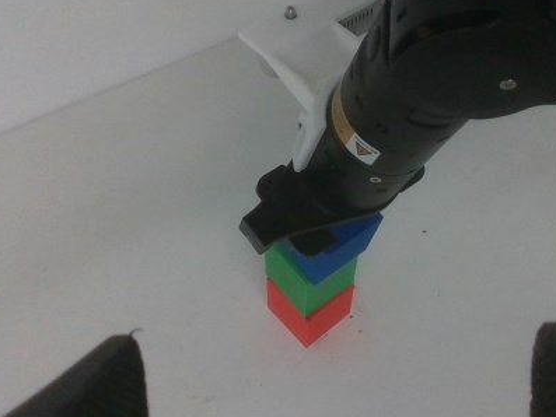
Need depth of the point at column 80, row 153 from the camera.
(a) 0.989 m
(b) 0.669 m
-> (b) 0.669 m
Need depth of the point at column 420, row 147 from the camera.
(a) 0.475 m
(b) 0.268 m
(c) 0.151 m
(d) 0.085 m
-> (b) 0.268 m
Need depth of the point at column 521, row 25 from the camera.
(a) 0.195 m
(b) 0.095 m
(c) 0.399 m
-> (a) 0.195 m
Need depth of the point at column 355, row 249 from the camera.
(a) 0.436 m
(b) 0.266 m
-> (a) 0.436 m
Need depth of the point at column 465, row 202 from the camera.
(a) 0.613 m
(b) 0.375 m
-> (a) 0.613 m
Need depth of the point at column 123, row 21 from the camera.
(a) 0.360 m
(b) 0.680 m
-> (b) 0.680 m
